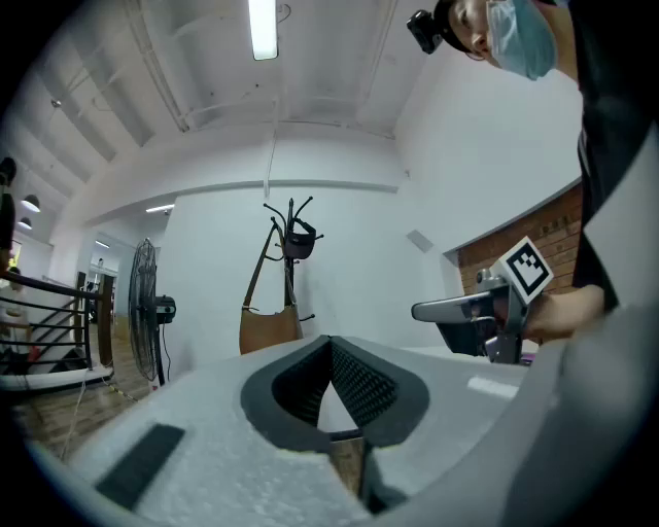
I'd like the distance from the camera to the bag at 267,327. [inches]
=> approximately 22.0 inches
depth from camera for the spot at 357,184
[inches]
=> approximately 54.7 inches
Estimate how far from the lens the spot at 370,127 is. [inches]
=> approximately 66.1 inches
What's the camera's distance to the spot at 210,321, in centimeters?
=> approximately 94.7 centimeters
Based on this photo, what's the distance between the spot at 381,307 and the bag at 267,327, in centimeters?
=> approximately 83.9 centimeters
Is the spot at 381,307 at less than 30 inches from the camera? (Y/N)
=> N
